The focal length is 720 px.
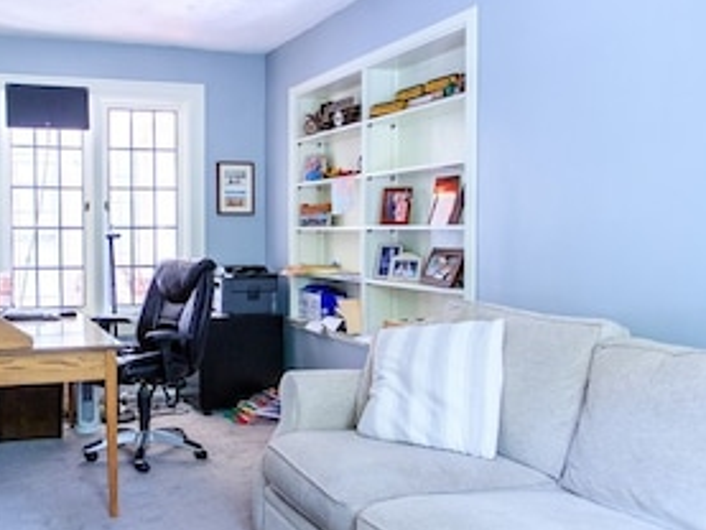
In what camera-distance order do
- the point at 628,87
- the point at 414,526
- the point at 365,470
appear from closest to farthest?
the point at 414,526 → the point at 365,470 → the point at 628,87

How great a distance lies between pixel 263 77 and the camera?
5353 millimetres

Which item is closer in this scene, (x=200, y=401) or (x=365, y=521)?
(x=365, y=521)

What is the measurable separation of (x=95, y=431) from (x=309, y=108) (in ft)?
8.23

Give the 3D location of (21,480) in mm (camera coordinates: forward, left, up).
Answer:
(3159, 1553, -1012)

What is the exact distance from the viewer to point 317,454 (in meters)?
2.35

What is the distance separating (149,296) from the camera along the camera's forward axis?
403 centimetres

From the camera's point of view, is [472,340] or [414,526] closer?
[414,526]

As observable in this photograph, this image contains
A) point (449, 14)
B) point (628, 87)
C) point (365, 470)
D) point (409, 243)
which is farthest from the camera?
point (409, 243)

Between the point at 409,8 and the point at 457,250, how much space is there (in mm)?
1218

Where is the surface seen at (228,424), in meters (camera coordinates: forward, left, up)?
(4.37, 0.78, -0.98)

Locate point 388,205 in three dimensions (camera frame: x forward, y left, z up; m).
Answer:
(4.07, -0.16, 0.32)

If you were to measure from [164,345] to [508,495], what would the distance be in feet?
6.64

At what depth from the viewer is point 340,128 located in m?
4.41

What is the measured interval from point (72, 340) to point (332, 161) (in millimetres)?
2483

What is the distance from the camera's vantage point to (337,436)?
2529mm

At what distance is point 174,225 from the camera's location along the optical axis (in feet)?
17.0

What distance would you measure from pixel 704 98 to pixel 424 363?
3.77 ft

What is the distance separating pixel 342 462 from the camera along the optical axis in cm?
225

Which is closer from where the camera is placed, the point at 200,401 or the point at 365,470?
the point at 365,470

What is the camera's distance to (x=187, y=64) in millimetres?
5080

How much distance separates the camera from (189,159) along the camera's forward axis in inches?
203

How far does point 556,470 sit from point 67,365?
1.77m
